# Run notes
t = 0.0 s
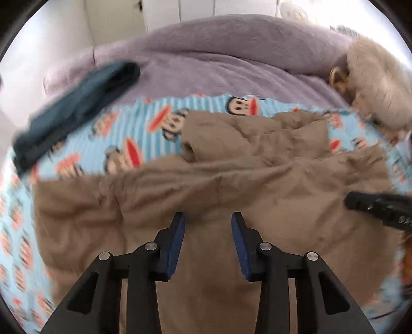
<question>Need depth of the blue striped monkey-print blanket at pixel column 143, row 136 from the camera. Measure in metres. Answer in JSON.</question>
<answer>{"answer_m": 0.250}</answer>
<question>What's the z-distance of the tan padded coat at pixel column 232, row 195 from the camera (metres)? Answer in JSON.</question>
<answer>{"answer_m": 0.137}</answer>
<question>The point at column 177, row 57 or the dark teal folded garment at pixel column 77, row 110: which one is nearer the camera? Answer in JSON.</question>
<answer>{"answer": "dark teal folded garment at pixel column 77, row 110"}</answer>
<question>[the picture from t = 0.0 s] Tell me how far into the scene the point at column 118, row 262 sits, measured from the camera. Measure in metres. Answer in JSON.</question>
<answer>{"answer_m": 0.064}</answer>
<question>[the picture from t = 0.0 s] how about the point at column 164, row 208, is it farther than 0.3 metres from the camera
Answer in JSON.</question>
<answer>{"answer": false}</answer>
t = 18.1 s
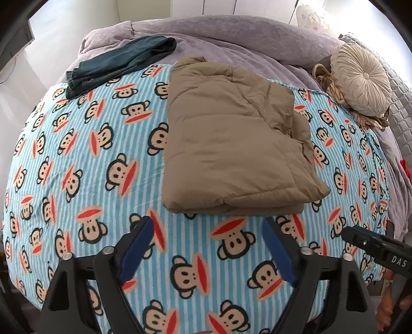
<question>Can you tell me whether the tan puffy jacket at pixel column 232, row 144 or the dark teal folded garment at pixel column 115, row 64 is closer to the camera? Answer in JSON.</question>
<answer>{"answer": "tan puffy jacket"}</answer>
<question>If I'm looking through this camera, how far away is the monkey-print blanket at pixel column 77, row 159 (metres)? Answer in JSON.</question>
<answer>{"answer_m": 0.303}</answer>
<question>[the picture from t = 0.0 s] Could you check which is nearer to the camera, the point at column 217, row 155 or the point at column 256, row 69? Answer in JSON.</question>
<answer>{"answer": "point at column 217, row 155"}</answer>
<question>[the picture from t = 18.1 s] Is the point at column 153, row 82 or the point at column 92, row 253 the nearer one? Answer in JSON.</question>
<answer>{"answer": "point at column 92, row 253"}</answer>
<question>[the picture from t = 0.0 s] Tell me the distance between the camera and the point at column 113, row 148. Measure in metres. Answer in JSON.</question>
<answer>{"answer_m": 0.240}</answer>
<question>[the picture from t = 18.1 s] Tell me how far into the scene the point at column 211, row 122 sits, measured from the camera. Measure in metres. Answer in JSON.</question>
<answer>{"answer_m": 0.245}</answer>
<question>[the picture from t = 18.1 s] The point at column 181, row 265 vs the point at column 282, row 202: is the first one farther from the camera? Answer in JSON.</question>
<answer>{"answer": true}</answer>
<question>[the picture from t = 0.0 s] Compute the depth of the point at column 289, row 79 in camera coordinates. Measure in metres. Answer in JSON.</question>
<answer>{"answer_m": 0.392}</answer>
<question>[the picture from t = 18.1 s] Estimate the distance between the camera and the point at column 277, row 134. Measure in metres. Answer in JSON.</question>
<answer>{"answer_m": 0.253}</answer>
